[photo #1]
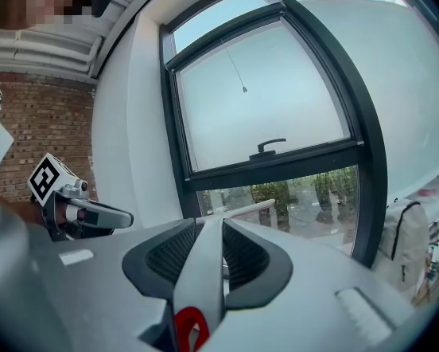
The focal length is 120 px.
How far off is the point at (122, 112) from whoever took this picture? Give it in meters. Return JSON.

{"result_m": 0.439}

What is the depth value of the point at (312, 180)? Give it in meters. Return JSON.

{"result_m": 0.485}

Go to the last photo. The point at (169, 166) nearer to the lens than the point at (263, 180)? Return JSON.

{"result": false}

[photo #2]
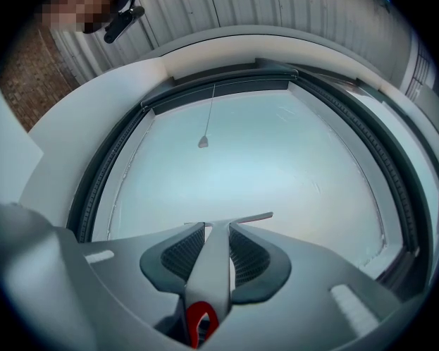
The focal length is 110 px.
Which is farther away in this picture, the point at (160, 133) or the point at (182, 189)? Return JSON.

{"result": "point at (160, 133)"}

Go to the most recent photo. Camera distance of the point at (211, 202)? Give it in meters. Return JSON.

{"result_m": 0.212}

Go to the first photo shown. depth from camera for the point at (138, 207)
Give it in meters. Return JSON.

{"result_m": 0.455}

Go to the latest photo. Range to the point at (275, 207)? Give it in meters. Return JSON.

{"result_m": 0.182}

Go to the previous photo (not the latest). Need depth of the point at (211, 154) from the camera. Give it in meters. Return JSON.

{"result_m": 0.664}

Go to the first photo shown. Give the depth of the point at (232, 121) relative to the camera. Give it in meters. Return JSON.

{"result_m": 0.580}

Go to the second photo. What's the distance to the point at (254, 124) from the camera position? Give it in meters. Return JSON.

{"result_m": 0.309}

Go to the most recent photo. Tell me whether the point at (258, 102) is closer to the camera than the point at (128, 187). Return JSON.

{"result": false}

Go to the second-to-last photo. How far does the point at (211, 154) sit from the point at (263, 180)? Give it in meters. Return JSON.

{"result_m": 0.320}

